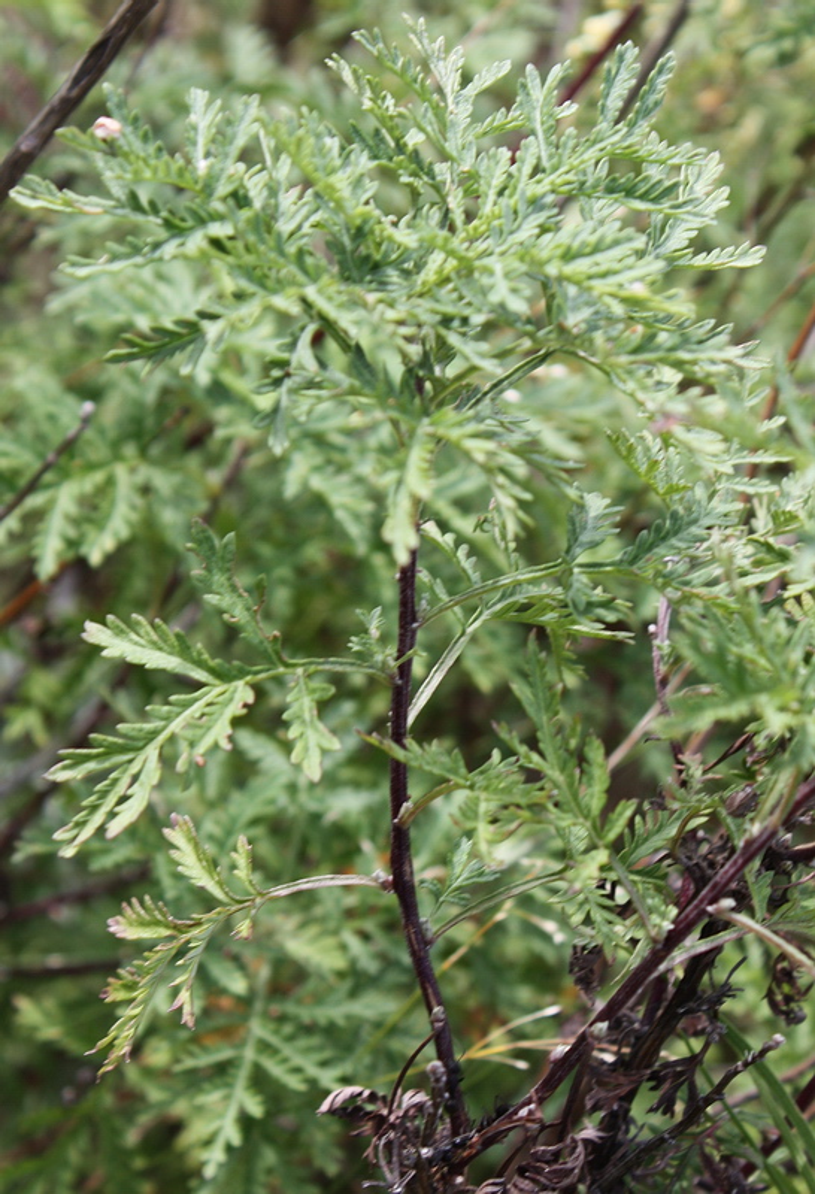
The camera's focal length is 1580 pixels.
Question: what depth is the green leaf at (308, 724) at
(A) 342 millimeters
(B) 1562 millimeters
(C) 731 millimeters
Answer: (A)

Question: What's the camera's distance to the red-brown stem segment at (403, 855)?
(A) 350 millimeters
(B) 206 millimeters
(C) 122 millimeters
Answer: (A)

Question: What's the z-distance of the spot at (400, 152) from the camera?
(A) 344 millimeters
(B) 732 millimeters
Answer: (A)

